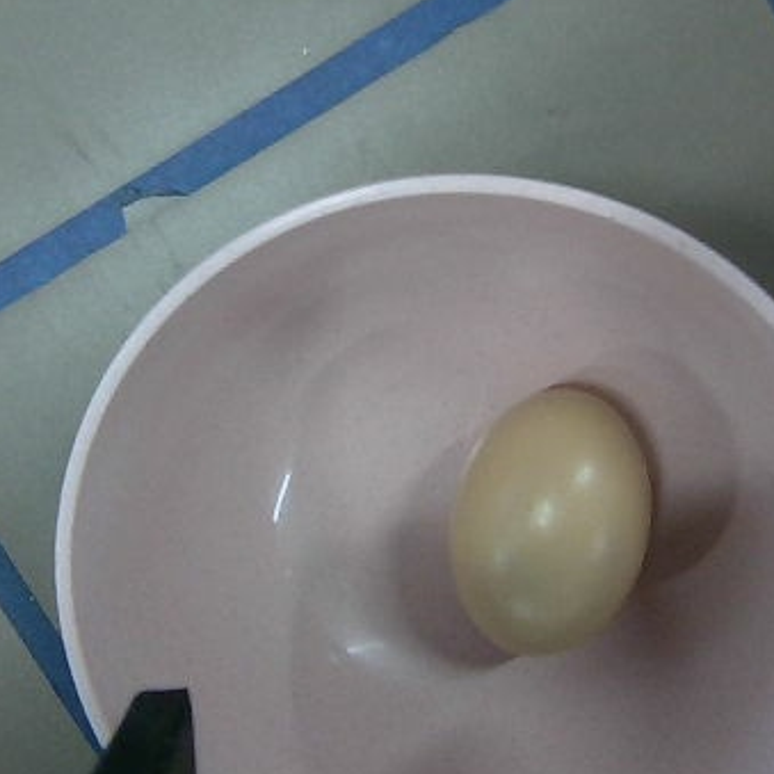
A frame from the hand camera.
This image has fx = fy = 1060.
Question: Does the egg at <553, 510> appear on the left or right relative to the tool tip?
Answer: The egg at <553, 510> is positioned to the gripper's right.

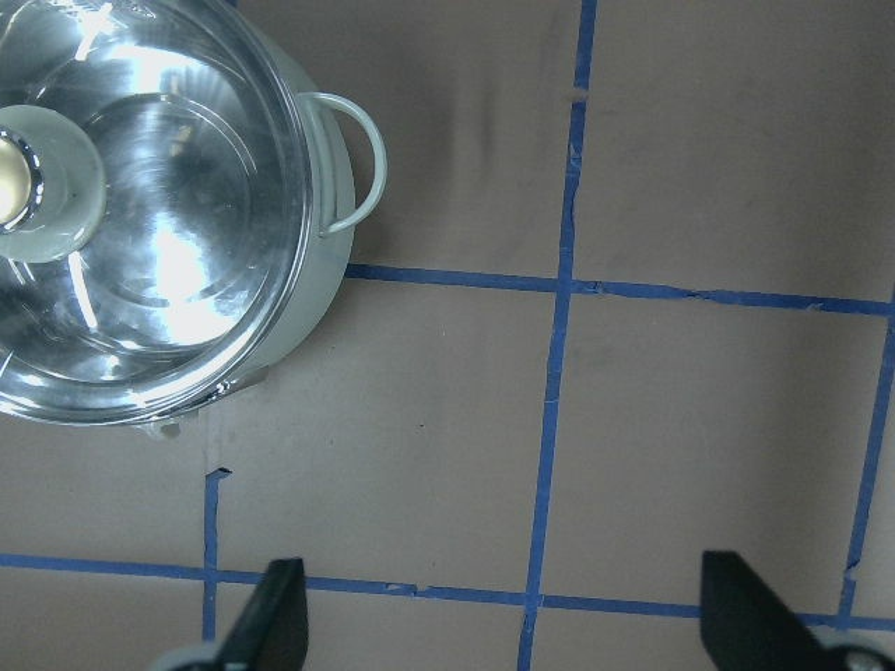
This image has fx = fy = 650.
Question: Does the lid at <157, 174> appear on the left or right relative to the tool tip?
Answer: The lid at <157, 174> is positioned to the gripper's left.

